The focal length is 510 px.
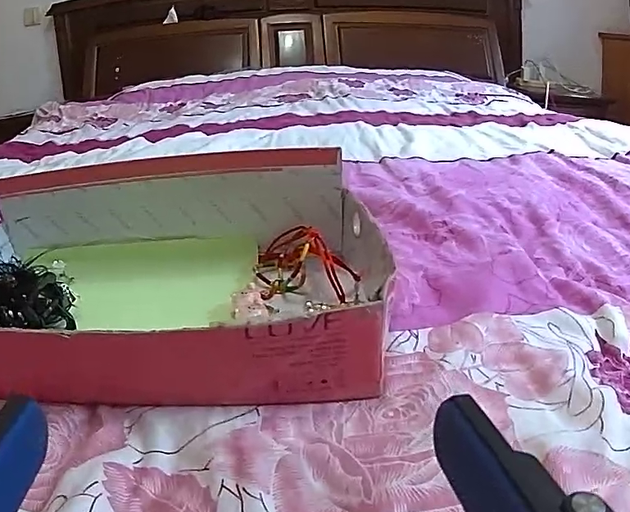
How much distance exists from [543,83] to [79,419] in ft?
6.989

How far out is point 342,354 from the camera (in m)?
0.225

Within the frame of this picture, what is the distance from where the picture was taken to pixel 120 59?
1.850 m

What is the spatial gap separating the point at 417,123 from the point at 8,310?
0.885 m

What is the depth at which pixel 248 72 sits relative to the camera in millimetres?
1656

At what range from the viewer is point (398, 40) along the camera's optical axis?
1.884m

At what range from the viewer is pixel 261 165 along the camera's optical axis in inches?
13.43

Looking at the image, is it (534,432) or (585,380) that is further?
(585,380)

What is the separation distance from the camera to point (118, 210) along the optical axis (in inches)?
13.89

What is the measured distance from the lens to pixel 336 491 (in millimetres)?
178

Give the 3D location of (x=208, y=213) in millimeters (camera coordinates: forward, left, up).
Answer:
(360, 77, 31)

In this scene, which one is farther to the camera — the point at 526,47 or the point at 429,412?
the point at 526,47

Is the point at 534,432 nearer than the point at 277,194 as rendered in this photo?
Yes

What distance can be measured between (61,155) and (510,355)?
871 millimetres

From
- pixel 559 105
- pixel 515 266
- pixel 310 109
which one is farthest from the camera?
pixel 559 105

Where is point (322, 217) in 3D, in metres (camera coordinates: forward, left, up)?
(0.363, -0.006, 0.028)

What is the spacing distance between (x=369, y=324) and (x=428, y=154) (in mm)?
540

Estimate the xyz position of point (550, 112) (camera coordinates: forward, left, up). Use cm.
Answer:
(117.9, -62.8, 36.8)

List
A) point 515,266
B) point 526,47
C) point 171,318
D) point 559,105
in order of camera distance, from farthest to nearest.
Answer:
point 526,47 > point 559,105 > point 515,266 > point 171,318

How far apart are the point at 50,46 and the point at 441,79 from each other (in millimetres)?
1673

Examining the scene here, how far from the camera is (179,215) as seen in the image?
1.178 ft

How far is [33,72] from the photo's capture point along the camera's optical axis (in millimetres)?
1938

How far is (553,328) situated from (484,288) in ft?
0.179
